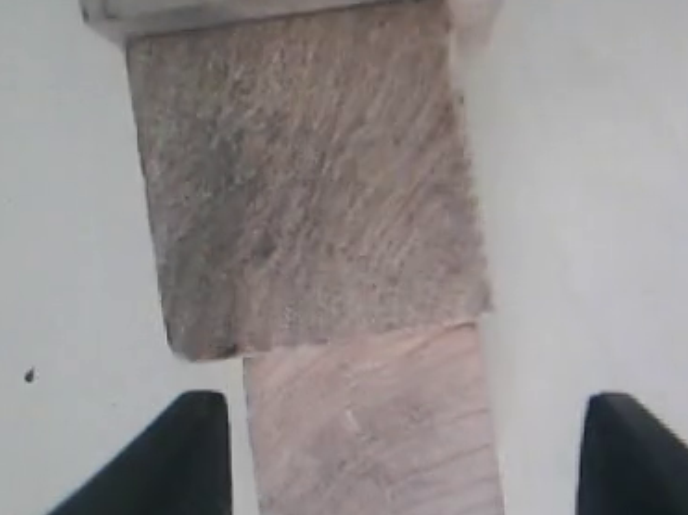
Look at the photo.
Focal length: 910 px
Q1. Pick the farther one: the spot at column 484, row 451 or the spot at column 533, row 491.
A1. the spot at column 533, row 491

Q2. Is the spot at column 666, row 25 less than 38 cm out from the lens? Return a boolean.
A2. true

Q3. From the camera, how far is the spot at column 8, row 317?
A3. 19.7 cm

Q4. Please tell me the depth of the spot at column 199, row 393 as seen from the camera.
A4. 11.8 cm

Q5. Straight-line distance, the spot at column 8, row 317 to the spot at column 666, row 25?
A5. 14.8 cm

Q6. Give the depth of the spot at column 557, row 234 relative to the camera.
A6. 18.4 cm

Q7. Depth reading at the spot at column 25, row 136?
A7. 19.5 cm

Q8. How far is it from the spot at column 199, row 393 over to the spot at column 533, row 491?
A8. 9.4 cm

